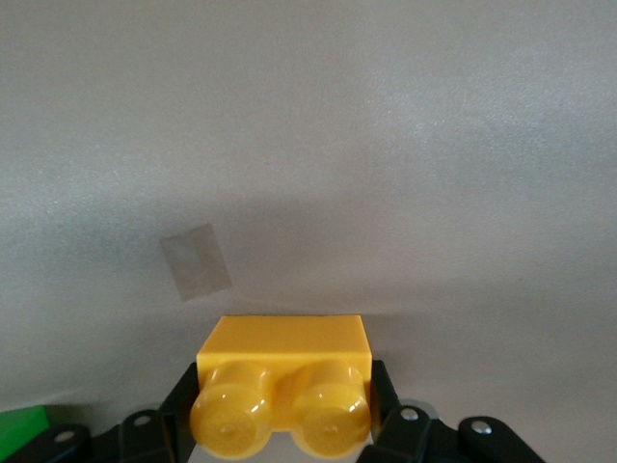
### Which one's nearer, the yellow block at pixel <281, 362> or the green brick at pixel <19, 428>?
yellow block

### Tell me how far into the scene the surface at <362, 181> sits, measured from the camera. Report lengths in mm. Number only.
162

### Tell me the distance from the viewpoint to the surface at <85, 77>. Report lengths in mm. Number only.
155

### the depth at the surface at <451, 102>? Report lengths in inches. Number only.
6.2

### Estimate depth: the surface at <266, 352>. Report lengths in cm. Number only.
13.6

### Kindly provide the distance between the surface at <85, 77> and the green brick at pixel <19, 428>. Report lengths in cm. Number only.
15.4

